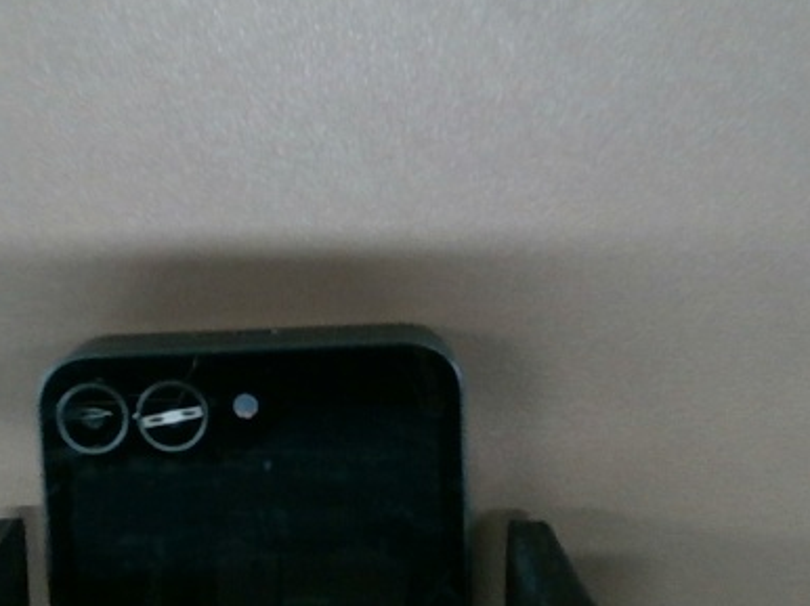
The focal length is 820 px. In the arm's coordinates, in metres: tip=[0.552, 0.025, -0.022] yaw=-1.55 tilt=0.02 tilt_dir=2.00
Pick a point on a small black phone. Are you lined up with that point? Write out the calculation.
Small black phone: pixel (254, 527)
Spot straight below the gripper: (268, 540)
Gap right in the image ≈ 0.000 m
Gap up in the image ≈ 0.017 m
Image right, in the arm's axes = (cos(yaw), sin(yaw)) = (cos(-1.55), sin(-1.55)) = (0.021, -1.000)
Image up, in the arm's axes = (-sin(yaw), cos(yaw)) = (1.000, 0.021)
Move = gap right × image right + gap up × image up = 0.000 × (0.021, -1.000) + 0.017 × (1.000, 0.021) = (0.017, 0.000) m
Target = tip + move = (0.552, 0.025) + (0.017, 0.000) = (0.569, 0.025) m
Length of the move = √(0.017² + 0.000²) = 0.017 m
Lined up (within 0.02 m)? 0.017 < 0.02, so yes
